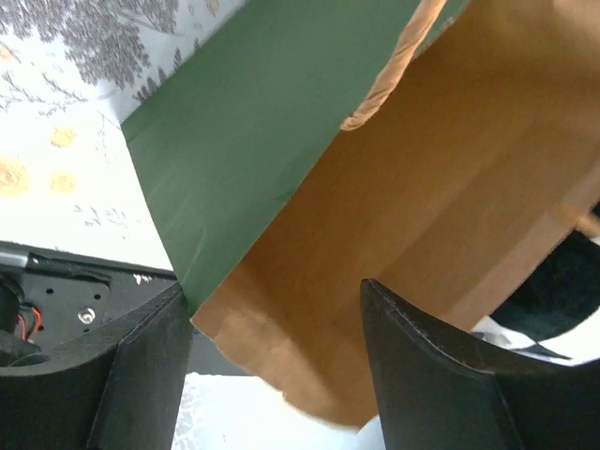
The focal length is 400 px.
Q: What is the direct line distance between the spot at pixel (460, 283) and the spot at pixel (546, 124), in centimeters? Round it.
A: 9 centimeters.
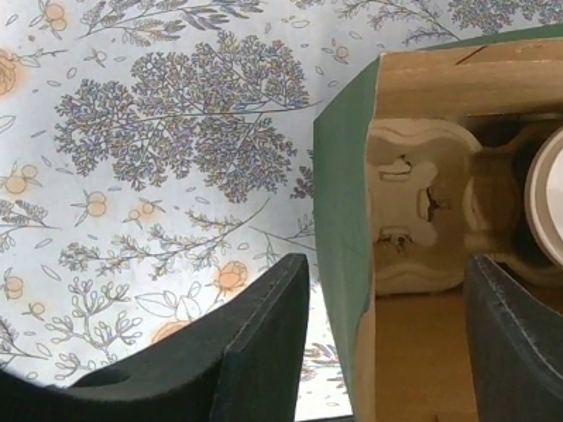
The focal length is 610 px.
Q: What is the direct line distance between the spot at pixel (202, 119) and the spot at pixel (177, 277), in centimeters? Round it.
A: 10 centimeters.
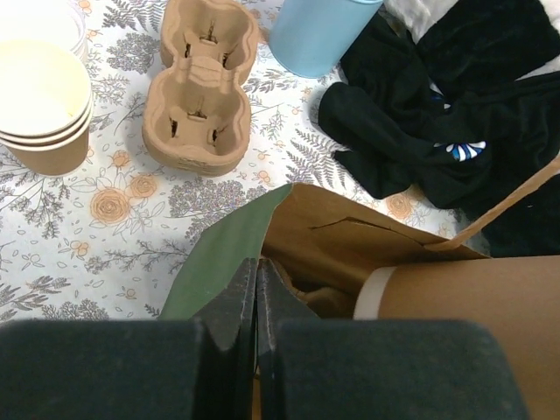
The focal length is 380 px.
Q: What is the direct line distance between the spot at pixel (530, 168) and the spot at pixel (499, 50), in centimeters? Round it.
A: 16 centimeters.
